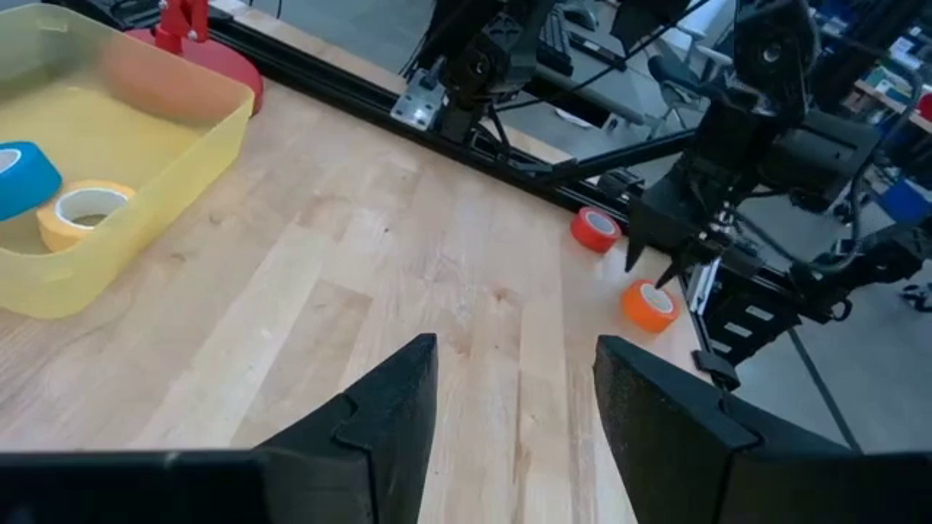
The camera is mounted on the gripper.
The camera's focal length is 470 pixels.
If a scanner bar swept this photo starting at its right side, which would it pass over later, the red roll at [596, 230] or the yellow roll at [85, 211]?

The yellow roll

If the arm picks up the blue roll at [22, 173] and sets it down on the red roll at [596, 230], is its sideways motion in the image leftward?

No

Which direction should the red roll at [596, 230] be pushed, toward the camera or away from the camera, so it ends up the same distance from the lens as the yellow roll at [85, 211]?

Toward the camera

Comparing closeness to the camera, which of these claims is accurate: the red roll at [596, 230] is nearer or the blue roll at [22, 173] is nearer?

The blue roll is nearer

